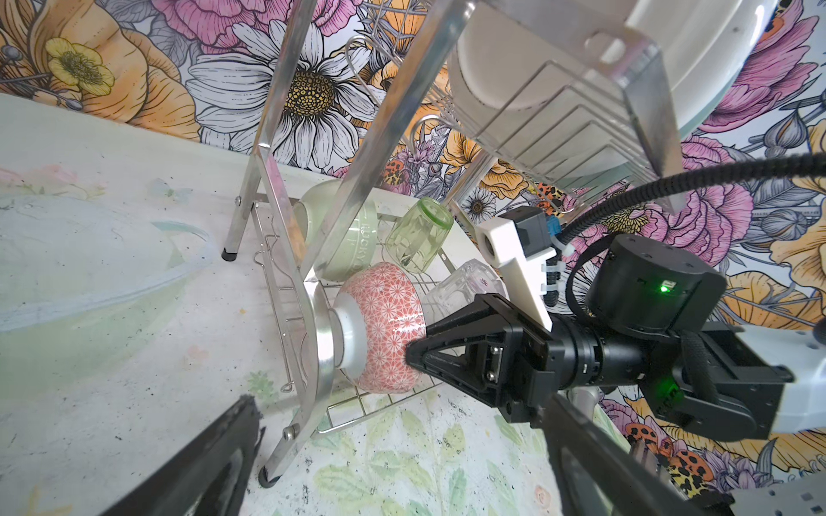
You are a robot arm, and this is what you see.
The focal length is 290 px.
Q: Toward which side of the photo does the green tumbler at x=417, y=237 have to be moved to sit in line with the gripper?
(A) right (B) left
A: B
Q: With respect to the red patterned bowl at x=384, y=321, where is the green tumbler at x=417, y=237 in depth from the camera: closer or farther?
(A) closer (B) farther
A: B
Q: As pictured, are the gripper fingers to the right or the left of the red patterned bowl at x=384, y=321?
(A) right (B) left
A: A
Q: Hey, is the pale green bowl at x=355, y=246 more than 9.4 centimeters away from the gripper's fingertips if you measure in a straight line?
(A) Yes (B) No
A: A
Q: From the red patterned bowl at x=384, y=321, which vertical direction in the image leads to the green tumbler at x=417, y=237? Select up or down.
(A) up (B) down
A: A
